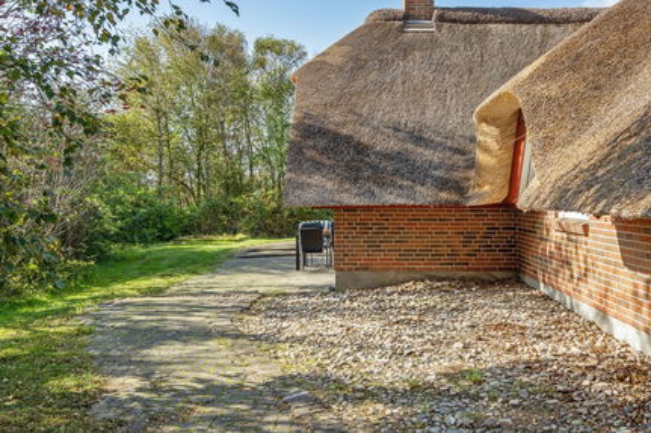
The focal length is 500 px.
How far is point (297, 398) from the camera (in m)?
4.16
